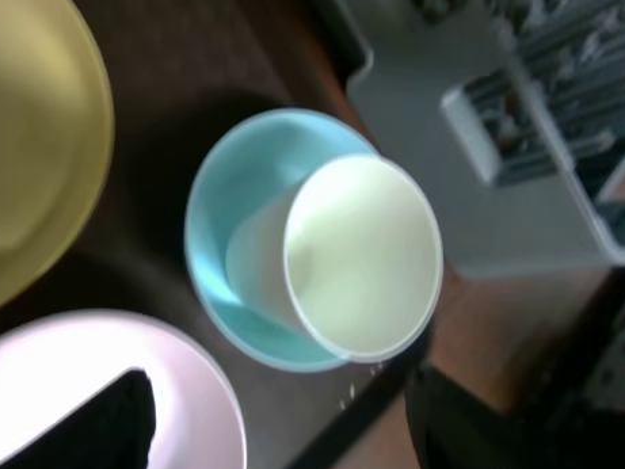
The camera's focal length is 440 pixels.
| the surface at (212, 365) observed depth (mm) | 172 |
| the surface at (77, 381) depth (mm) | 180 |
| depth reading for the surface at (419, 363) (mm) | 286 |
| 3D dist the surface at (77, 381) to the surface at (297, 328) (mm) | 100 |
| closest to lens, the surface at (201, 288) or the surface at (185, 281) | surface at (201, 288) |
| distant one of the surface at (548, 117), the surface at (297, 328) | surface at (548, 117) |
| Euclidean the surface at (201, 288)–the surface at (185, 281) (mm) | 46 |
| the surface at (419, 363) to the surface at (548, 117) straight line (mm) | 160 |
